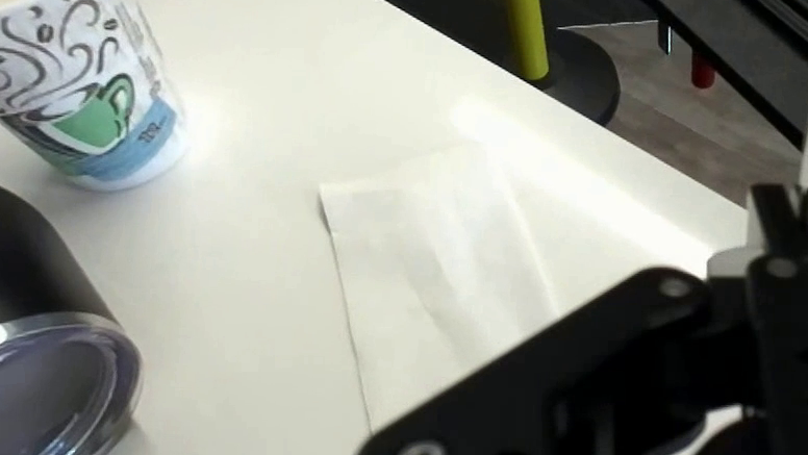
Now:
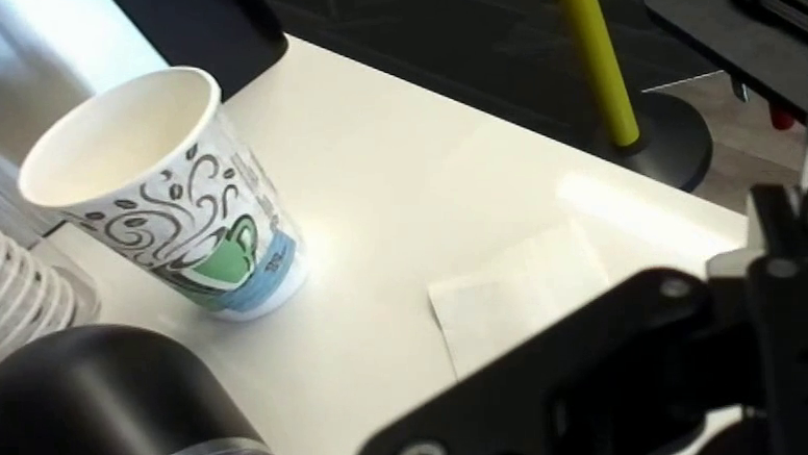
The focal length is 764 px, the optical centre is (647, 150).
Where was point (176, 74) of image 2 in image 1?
out of view
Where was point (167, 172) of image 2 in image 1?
[37, 9]
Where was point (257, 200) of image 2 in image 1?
[139, 60]
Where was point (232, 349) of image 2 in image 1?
[89, 219]
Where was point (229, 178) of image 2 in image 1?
[110, 30]
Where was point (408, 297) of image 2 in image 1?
[297, 192]
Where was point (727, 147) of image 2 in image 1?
[634, 99]
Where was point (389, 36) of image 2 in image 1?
out of view
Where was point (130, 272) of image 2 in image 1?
out of view
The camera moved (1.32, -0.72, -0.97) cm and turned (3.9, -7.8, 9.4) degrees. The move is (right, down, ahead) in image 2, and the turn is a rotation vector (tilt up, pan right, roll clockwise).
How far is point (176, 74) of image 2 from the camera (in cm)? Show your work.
Same point in image 1: out of view, so can't triangulate
Depth by eye ≈ 37.4 cm
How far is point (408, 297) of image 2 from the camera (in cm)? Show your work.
Same point in image 1: (297, 192)
Lens distortion: small
With the camera's turn undone = (297, 192) rotated by (-3.9, 7.8, -9.4) degrees = (428, 287)
Parallax in x = 428 − 408 = 20 px
Pixels from centre = 428 − 647 = -219 px
Depth = (focal length × move right − pixels from centre × move ahead) ÷ parallax = (764 × 1.32 − (-219) × (-0.97)) ÷ 20 = (1008.48 − 212.43) ÷ 20 = 796.05 ÷ 20 = 39.8 cm
